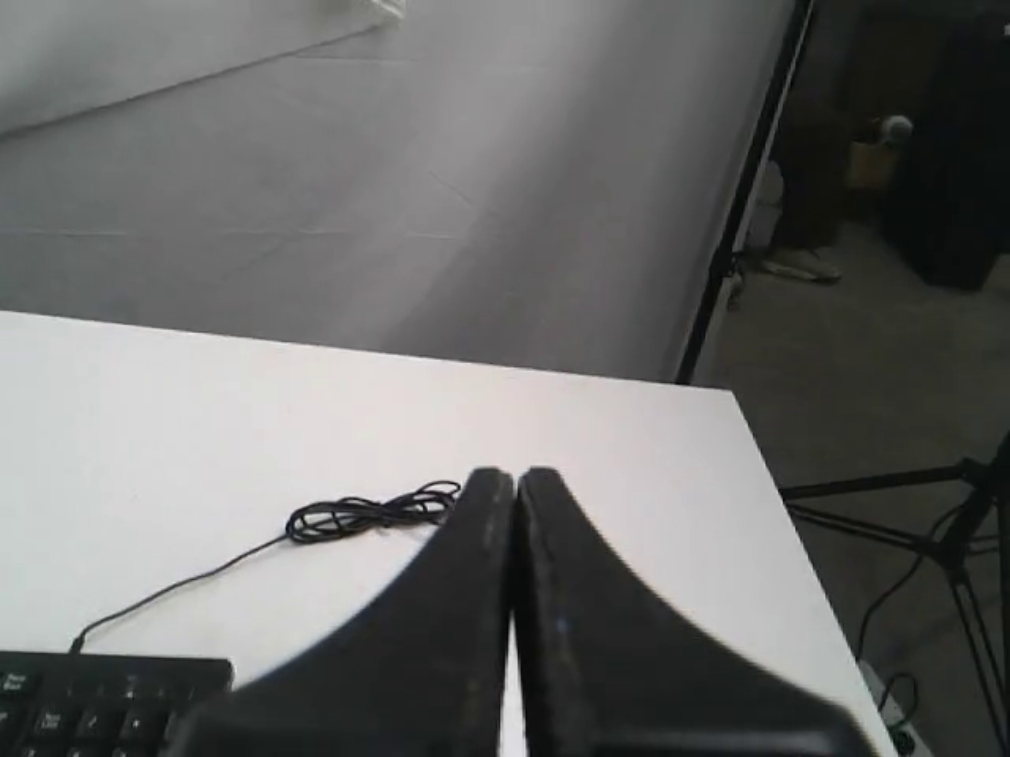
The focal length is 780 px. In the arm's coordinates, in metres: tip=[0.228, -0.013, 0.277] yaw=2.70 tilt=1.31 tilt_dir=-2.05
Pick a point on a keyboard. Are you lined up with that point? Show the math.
Keyboard: at (68, 705)
Spot straight below the gripper: below the picture
Error right in the picture: about -0.164 m
Error up in the picture: about 0.125 m
Picture right, in the arm's axes = (cos(yaw), sin(yaw)) = (cos(2.70), sin(2.70)) = (-0.904, 0.427)
Picture up, in the arm's axes = (-sin(yaw), cos(yaw)) = (-0.427, -0.904)
Move = error right * picture right + error up * picture up = -0.164 * (-0.904, 0.427) + 0.125 * (-0.427, -0.904) = (0.095, -0.183) m
New position = tip + move = (0.228, -0.013) + (0.095, -0.183) = (0.323, -0.196) m
Length of the move = sqrt(0.095^2 + (-0.183)^2) = 0.206 m
Lined up (within 0.02 m)? 0.206 >= 0.02, so no
